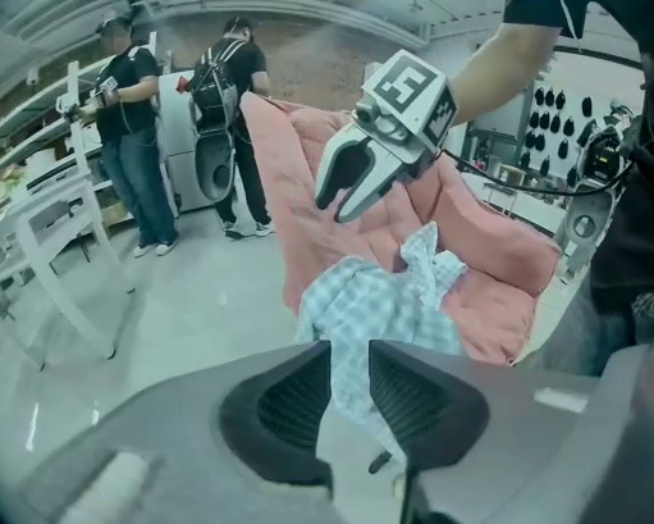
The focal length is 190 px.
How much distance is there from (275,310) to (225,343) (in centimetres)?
28.3

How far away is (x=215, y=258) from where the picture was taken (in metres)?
1.330

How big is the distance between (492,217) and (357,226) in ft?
1.316

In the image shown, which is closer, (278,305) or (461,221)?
(461,221)

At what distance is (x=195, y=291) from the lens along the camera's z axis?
1061 mm

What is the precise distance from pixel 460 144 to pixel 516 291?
3354 mm

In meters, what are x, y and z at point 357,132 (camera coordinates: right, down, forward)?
(0.033, -0.150, 0.195)

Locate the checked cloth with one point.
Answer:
(369, 315)

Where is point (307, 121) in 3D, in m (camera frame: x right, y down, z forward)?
(-0.054, -0.348, 0.413)

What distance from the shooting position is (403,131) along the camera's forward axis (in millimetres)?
157

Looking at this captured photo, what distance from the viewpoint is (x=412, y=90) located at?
13.0 centimetres

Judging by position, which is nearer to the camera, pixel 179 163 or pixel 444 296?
pixel 444 296

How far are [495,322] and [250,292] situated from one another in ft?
3.571

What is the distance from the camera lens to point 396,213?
0.574 metres

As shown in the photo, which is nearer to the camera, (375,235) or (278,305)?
(375,235)

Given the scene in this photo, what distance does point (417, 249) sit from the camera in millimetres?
522

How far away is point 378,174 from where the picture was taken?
0.605 ft

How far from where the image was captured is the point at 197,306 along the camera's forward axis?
97.0 cm
